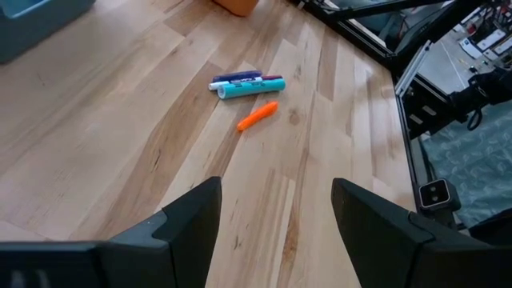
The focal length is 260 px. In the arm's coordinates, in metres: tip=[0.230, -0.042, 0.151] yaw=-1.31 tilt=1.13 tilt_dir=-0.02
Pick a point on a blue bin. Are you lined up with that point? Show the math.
Blue bin: pixel (33, 18)
Where the gripper would land if lowered straight down: (177, 274)
Gap right in the picture ≈ -0.178 m
Gap up in the picture ≈ 0.177 m
Picture right, in the arm's axes = (cos(yaw), sin(yaw)) = (cos(-1.31), sin(-1.31)) = (0.258, -0.966)
Picture up, in the arm's axes = (-sin(yaw), cos(yaw)) = (0.966, 0.258)
Move = gap right × picture right + gap up × picture up = -0.178 × (0.258, -0.966) + 0.177 × (0.966, 0.258) = (0.125, 0.218) m
Goal = tip + move = (0.230, -0.042) + (0.125, 0.218) = (0.355, 0.176) m
Distance to move = √(0.125² + 0.218²) = 0.251 m
Lined up (within 0.02 m)? 0.251 ≥ 0.02, so no
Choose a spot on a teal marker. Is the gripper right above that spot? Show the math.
Teal marker: pixel (235, 90)
Where the gripper would land if lowered straight down: (177, 274)
Gap right in the picture ≈ 0.026 m
Gap up in the picture ≈ 0.225 m
Picture right, in the arm's axes = (cos(yaw), sin(yaw)) = (cos(-1.31), sin(-1.31)) = (0.258, -0.966)
Picture up, in the arm's axes = (-sin(yaw), cos(yaw)) = (0.966, 0.258)
Move = gap right × picture right + gap up × picture up = 0.026 × (0.258, -0.966) + 0.225 × (0.966, 0.258) = (0.224, 0.033) m
Goal = tip + move = (0.230, -0.042) + (0.224, 0.033) = (0.454, -0.009) m
Distance to move = √(0.224² + 0.033²) = 0.226 m
Lined up (within 0.02 m)? 0.226 ≥ 0.02, so no
